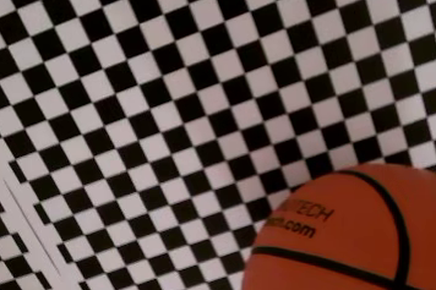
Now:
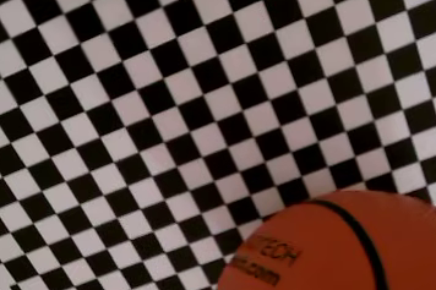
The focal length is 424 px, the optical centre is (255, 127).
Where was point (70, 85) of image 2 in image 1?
[127, 60]
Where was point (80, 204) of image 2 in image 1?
[127, 170]
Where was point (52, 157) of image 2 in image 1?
[105, 125]
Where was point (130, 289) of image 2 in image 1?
[166, 251]
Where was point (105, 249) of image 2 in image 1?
[147, 212]
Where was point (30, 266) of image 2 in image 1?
[76, 226]
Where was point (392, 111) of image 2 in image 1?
[411, 94]
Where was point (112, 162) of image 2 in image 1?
[159, 132]
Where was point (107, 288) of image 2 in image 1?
[145, 249]
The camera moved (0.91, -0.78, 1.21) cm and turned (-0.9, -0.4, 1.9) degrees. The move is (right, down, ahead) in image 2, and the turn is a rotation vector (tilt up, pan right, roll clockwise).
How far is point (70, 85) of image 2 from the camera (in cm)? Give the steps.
In image 1: (127, 60)
Lens distortion: small
Without the rotation = (127, 60) rotated by (0.9, 0.4, -1.9) degrees = (128, 58)
Disparity in x = 128 - 70 = 58 px
Pixels from centre = 128 - 255 = -127 px
Depth = (focal length * move right - pixels from centre * move ahead) / disparity = (424 * 0.91 - (-127) * 1.21) / 58 = (385.84 - (-153.67)) / 58 = 539.51 / 58 = 9.3 cm
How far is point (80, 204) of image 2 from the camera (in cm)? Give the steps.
In image 1: (127, 170)
Lens distortion: small
Without the rotation = (127, 170) rotated by (0.9, 0.4, -1.9) degrees = (132, 167)
Disparity in x = 132 - 80 = 52 px
Pixels from centre = 132 - 255 = -123 px
Depth = (focal length * move right - pixels from centre * move ahead) / disparity = (424 * 0.91 - (-123) * 1.21) / 52 = (385.84 - (-148.83)) / 52 = 534.67 / 52 = 10.3 cm
